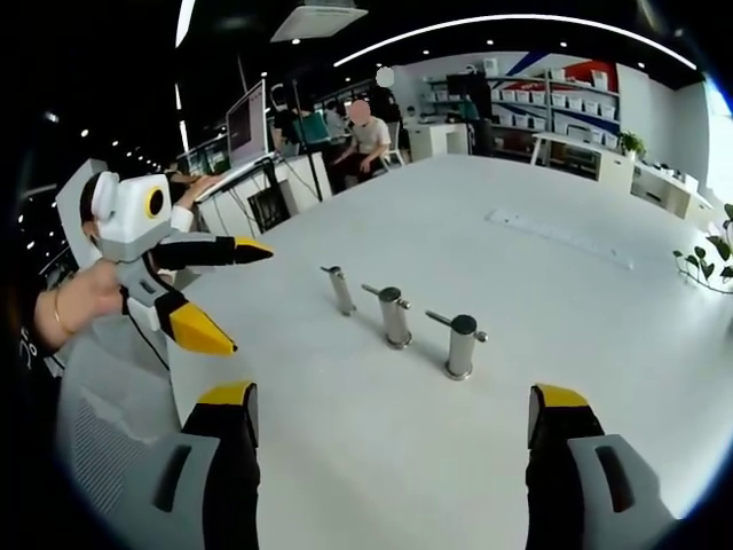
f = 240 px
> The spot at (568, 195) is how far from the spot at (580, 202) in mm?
48 mm.
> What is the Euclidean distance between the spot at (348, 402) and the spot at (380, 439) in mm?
46 mm.
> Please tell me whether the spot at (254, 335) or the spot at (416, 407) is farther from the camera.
The spot at (254, 335).
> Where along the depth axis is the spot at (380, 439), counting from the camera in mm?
165 mm.
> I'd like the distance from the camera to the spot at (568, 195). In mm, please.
493 mm.
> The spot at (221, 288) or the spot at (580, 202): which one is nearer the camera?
The spot at (221, 288).
